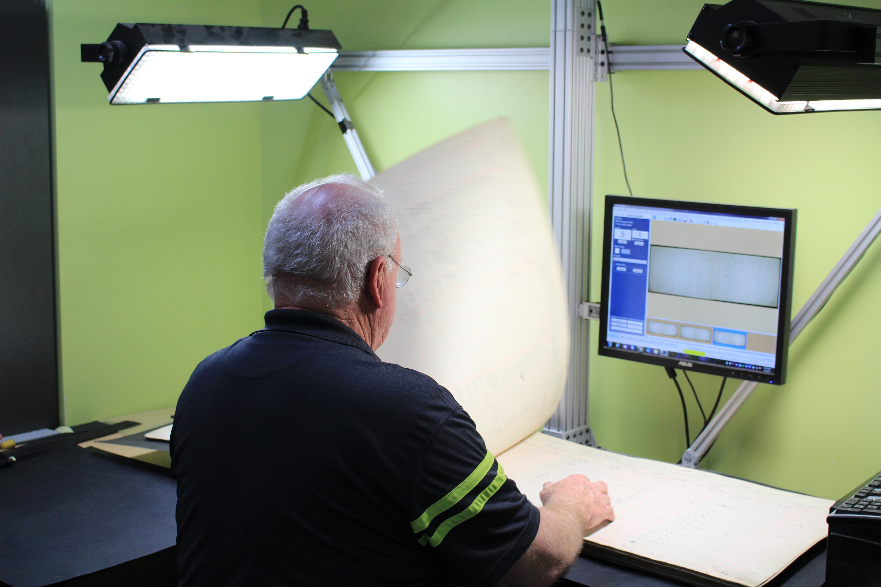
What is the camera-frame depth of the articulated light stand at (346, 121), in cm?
229.5
